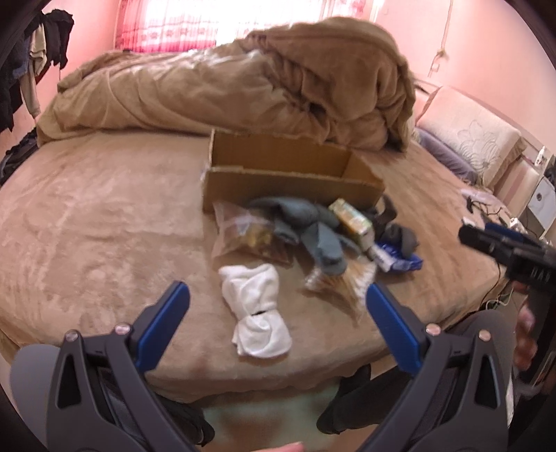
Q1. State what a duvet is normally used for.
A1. It is used to keep a person warm in bed.

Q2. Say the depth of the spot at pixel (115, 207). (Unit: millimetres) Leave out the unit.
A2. 233

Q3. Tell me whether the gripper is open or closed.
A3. The gripper is open.

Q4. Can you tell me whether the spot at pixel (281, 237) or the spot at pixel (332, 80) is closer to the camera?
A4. spot at pixel (281, 237)

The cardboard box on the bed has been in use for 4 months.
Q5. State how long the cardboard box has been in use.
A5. 4 months

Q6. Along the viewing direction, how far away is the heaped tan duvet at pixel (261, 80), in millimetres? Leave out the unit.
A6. 402

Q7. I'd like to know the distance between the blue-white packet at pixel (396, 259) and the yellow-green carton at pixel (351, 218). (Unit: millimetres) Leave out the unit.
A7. 80

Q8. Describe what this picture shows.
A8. A bed with a tan cover holds an open cardboard box and a cluster of small items, including a white cloth bundle and some packets, with a bunched-up duvet behind them and blue-padded gripper fingers in the foreground.

